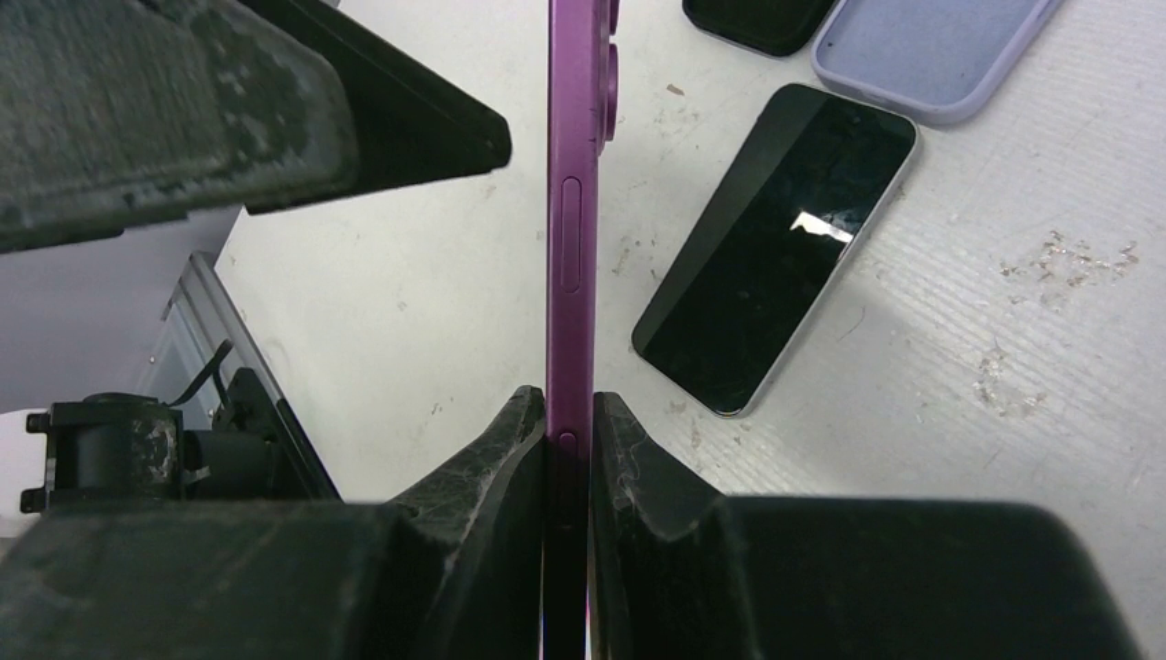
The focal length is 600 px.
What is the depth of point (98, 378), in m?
0.647
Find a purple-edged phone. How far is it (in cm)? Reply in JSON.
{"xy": [580, 116], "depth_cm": 9.0}
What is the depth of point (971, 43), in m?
0.234
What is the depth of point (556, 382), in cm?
9.7
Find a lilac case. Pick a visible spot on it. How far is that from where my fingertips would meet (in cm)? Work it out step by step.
Where the fingertips would meet: at (566, 402), depth: about 14.9 cm
Lilac case: at (916, 55), depth: about 24.6 cm
Forward = object depth - fingertip depth = 24.6 - 14.9 = 9.7 cm
Right of the fingertips: about 14.4 cm
Down from the fingertips: about -13.2 cm
Total distance = sqrt(forward^2 + right^2 + down^2) = sqrt(9.7^2 + 14.4^2 + (-13.2)^2) = 21.8 cm
